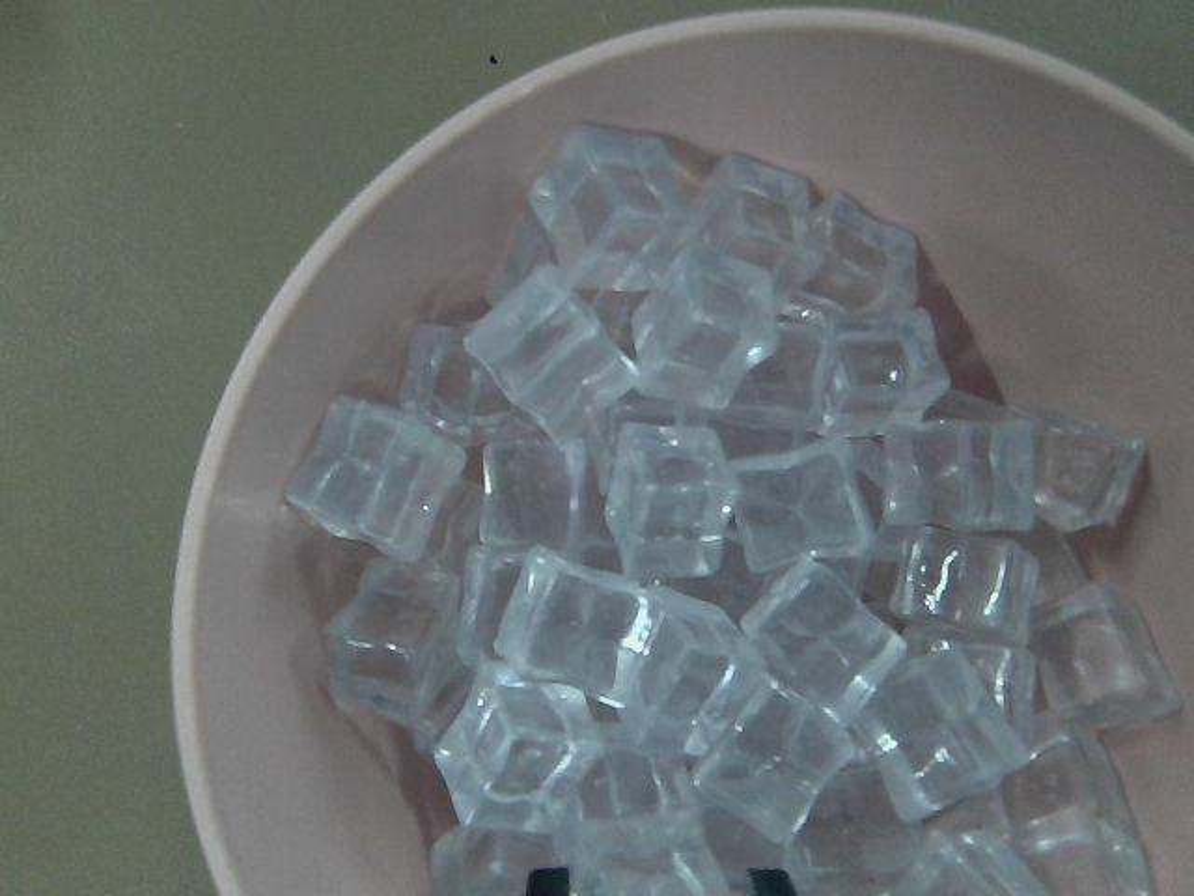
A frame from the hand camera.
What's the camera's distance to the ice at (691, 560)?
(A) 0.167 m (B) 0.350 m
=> (A) 0.167 m
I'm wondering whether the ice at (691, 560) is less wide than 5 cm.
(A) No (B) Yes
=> (B) Yes
